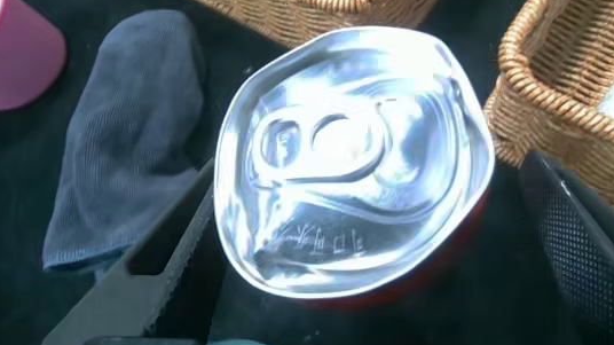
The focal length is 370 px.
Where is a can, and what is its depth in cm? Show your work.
Location: (355, 156)
Endpoints: (217, 221), (477, 103)
Size in the image = √((477 − 217)² + (221 − 103)²) = 286 px
Physical size ≈ 6.7 cm
Distance from the camera = focal length × physical size / size in the image = 370 × 6.7 / 286 = 8.7 cm
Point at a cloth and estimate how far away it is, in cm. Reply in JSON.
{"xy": [128, 172], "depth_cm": 20.4}
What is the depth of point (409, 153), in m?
0.084
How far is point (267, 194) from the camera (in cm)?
8.7
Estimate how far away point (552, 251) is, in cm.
10.6
